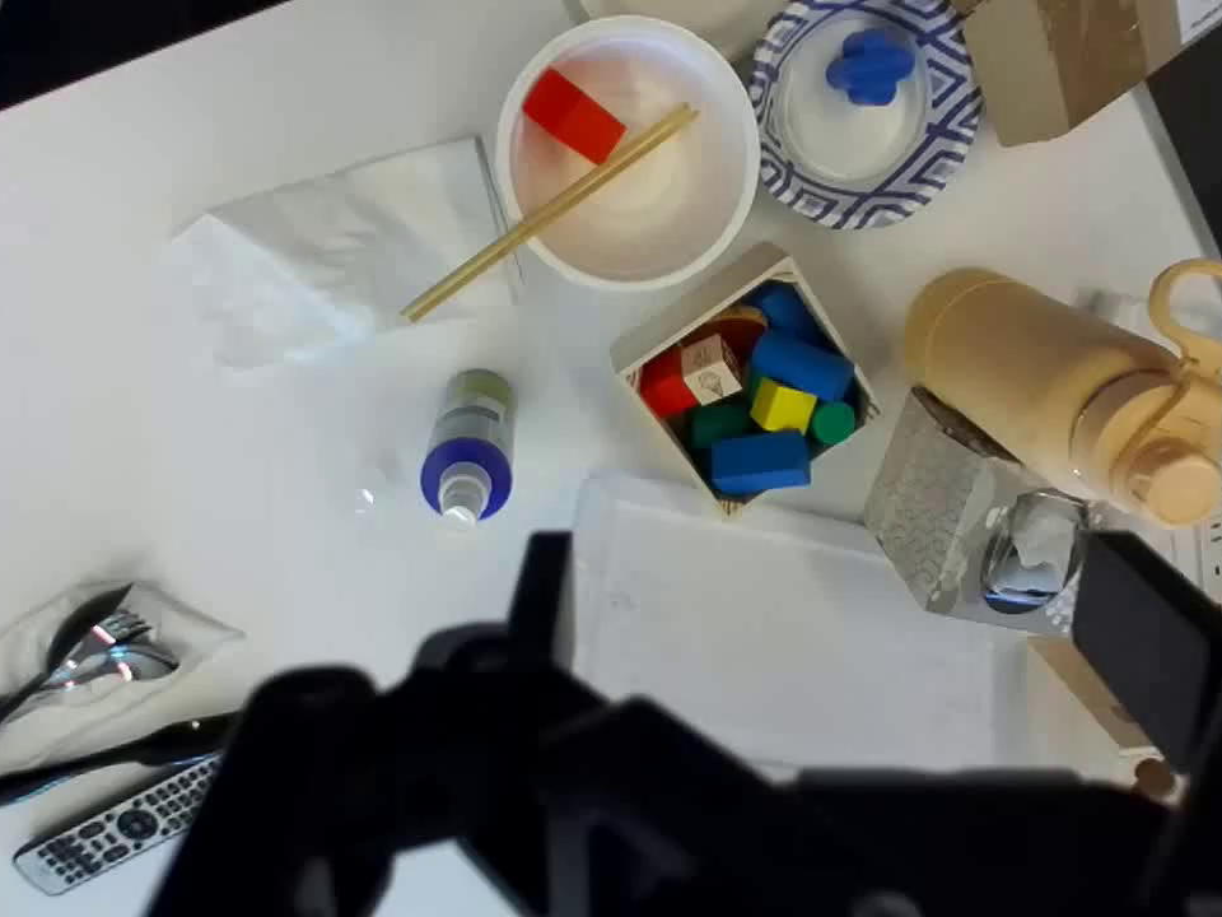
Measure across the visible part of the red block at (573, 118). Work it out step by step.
Real span ≈ 6.0 cm
Endpoints: (532, 88), (614, 148)
Span in pixels = sqrt((614 - 532)^2 + (148 - 88)^2) = 102 px
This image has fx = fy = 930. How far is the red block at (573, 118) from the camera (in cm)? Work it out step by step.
Distance = focal length * real span / span in pixels = 930 * 6.0 / 102 = 54.7 cm
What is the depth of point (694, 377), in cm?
60.8
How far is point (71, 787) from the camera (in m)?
0.713
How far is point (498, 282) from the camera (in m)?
0.609
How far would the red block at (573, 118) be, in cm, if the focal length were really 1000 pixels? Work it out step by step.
Distance = focal length * real span / span in pixels = 1000 * 6.0 / 102 = 58.8 cm
